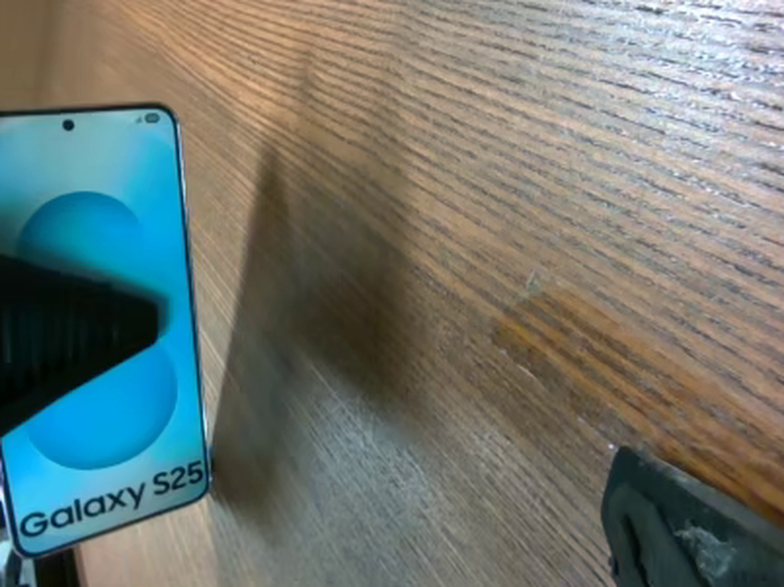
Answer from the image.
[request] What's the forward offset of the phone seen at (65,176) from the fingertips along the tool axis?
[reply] 10.6 cm
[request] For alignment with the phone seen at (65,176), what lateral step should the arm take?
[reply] left by 7.1 cm
